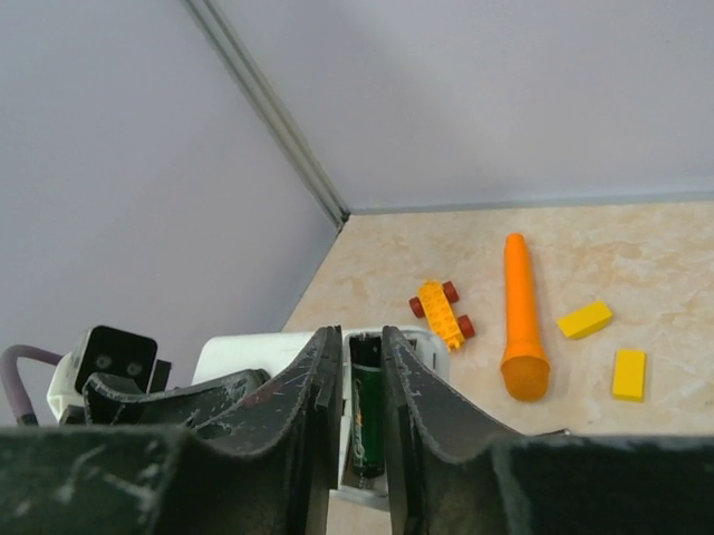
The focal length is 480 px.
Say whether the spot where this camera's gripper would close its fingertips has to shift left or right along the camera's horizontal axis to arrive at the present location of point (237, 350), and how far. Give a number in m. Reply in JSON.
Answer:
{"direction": "left", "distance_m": 0.053}

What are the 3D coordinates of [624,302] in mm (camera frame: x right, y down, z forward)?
(294, 39, 518)

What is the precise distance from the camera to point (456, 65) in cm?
59.9

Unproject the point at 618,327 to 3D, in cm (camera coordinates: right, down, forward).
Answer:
(27.8, 6.3, 50.1)

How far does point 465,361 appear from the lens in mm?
560

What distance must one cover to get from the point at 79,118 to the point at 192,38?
0.209 metres

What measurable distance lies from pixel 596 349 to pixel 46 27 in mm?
695

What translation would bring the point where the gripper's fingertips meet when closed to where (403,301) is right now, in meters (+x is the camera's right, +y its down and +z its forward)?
(0.064, 0.026, 0.527)

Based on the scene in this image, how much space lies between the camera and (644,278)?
0.526 m

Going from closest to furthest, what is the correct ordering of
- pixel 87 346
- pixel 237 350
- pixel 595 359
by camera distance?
pixel 237 350
pixel 87 346
pixel 595 359

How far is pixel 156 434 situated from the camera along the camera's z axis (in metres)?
0.034

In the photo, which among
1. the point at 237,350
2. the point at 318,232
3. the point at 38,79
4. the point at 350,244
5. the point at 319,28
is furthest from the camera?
the point at 318,232

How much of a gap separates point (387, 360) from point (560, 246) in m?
0.558

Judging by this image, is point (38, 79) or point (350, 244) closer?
point (38, 79)

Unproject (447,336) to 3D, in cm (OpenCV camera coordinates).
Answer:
(10.7, 8.0, 56.2)

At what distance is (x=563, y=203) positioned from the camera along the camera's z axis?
660mm

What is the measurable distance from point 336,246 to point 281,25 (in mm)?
350

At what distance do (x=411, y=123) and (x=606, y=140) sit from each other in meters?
0.262

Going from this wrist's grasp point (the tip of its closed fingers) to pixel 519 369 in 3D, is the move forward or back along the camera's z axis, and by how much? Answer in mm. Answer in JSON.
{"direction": "forward", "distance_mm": 330}

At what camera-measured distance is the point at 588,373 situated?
48.3 centimetres

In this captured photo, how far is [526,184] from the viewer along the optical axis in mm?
690

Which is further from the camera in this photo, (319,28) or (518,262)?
(319,28)

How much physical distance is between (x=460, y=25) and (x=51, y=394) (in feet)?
1.775

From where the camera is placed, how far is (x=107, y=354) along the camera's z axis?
278 millimetres

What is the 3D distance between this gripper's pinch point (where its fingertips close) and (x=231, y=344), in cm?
8.7

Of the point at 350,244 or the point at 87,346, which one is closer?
the point at 87,346

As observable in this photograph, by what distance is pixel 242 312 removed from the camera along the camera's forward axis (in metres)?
0.767
